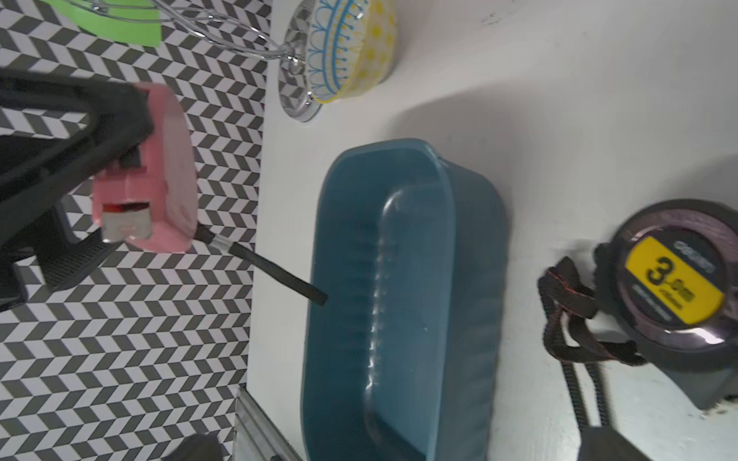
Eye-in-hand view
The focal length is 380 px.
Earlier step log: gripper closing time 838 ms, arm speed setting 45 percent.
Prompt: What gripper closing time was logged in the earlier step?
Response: The logged gripper closing time was 838 ms.

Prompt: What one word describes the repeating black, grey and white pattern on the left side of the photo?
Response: Zigzag

Prompt: The surface at (314,190) and the surface at (724,123): which one is nearer to the camera? Tell me briefly.
Response: I'd say the surface at (724,123).

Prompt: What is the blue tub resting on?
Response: A white surface

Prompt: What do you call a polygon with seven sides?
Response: A heptagon

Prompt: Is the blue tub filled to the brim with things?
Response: No, it looks empty.

Prompt: Depth estimate for the round dark tape measure seen at (700,280), please. Measure in millimetres. Tell me briefly.
Response: 127 millimetres or so.

